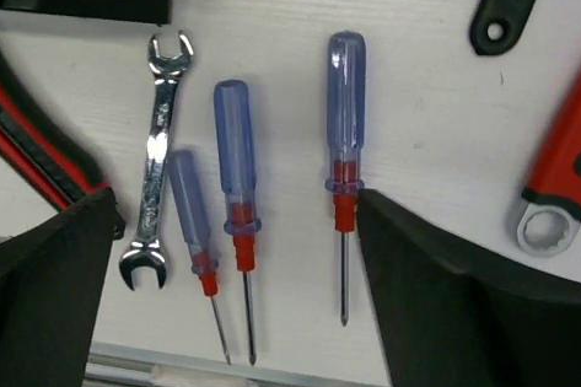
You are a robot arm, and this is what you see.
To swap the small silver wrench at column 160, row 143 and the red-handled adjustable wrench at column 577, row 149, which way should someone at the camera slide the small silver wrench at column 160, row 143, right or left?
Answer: Right.
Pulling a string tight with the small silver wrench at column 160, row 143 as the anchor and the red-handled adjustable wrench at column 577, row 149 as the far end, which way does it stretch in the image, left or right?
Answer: Right.
